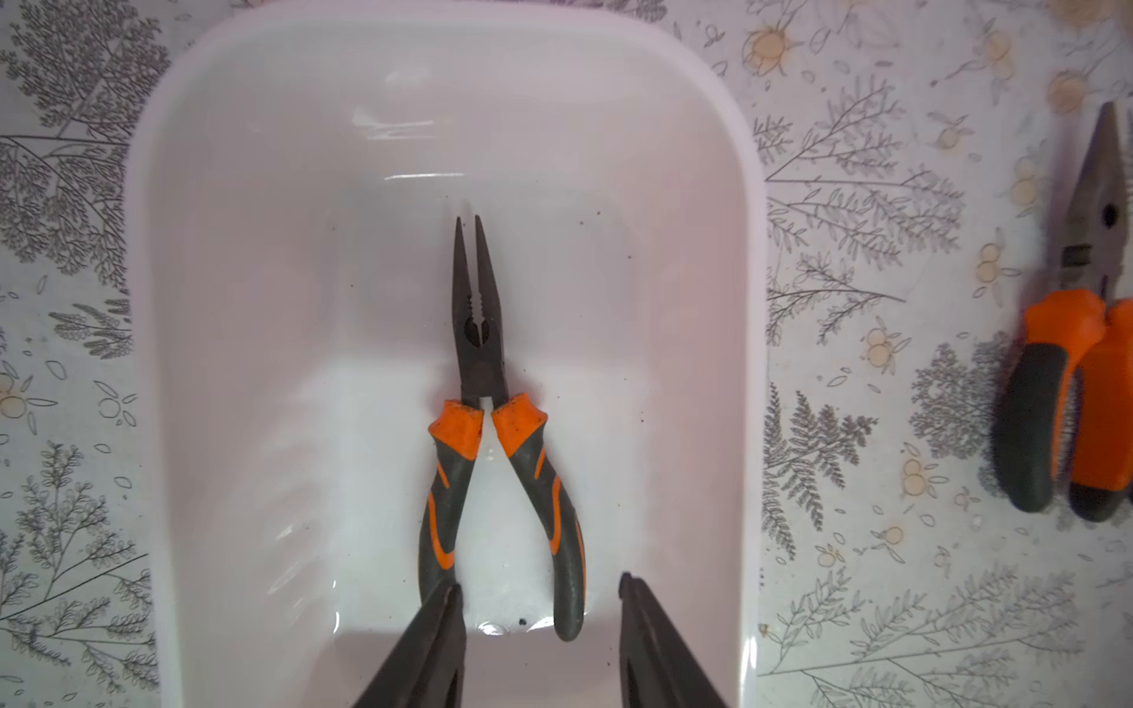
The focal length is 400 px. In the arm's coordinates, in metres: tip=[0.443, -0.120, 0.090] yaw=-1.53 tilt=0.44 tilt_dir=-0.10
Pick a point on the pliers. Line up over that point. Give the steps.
Pliers: pixel (517, 419)
Where the gripper would land: (543, 499)
Offset right in the picture: about -0.010 m
Offset up in the picture: about 0.030 m
Picture right, in the arm's axes = (cos(yaw), sin(yaw)) = (cos(-1.53), sin(-1.53)) = (0.041, -0.999)
Picture up, in the arm's axes = (-sin(yaw), cos(yaw)) = (0.999, 0.041)
Move = offset right * picture right + offset up * picture up = -0.010 * (0.041, -0.999) + 0.030 * (0.999, 0.041) = (0.030, 0.011) m
Target = tip + move = (0.443, -0.120) + (0.030, 0.011) = (0.473, -0.109) m
Distance to move = sqrt(0.030^2 + 0.011^2) = 0.032 m
Lined up before the move (within 0.02 m)? 0.032 >= 0.02, so no
